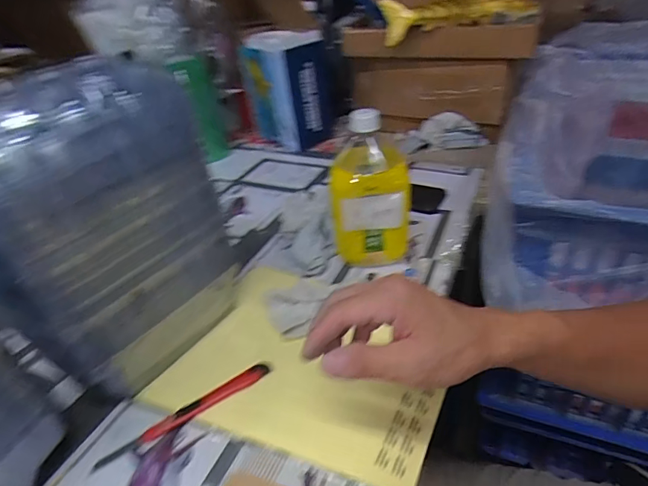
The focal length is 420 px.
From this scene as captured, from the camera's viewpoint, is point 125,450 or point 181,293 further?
point 181,293

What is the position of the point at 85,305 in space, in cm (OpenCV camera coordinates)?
(-19.8, 5.2, 37.5)

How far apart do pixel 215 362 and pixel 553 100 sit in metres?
0.67

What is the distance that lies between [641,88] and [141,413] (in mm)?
1211

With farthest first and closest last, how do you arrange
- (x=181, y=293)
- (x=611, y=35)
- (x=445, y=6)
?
(x=611, y=35)
(x=445, y=6)
(x=181, y=293)

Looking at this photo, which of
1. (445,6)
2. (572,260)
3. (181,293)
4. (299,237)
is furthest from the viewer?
(445,6)

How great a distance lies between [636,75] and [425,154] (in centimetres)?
58.6

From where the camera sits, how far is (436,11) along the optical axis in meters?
0.73

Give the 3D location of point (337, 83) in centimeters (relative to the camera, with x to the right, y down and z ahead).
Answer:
(3.2, -36.4, 96.6)

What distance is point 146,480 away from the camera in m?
0.37

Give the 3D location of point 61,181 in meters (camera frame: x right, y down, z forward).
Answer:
(-0.193, -0.045, 0.333)

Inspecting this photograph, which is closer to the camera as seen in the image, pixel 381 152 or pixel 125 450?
pixel 125 450

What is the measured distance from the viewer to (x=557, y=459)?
0.76 meters

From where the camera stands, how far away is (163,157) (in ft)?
1.27

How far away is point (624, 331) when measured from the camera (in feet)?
1.05

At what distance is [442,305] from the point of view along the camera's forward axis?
303mm

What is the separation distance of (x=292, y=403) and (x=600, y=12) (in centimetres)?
280.4

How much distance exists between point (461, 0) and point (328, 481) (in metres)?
0.79

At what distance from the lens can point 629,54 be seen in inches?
37.11

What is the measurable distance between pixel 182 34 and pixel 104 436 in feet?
2.27

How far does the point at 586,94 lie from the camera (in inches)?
29.73

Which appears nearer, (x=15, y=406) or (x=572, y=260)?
(x=15, y=406)

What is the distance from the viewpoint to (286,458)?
0.37m
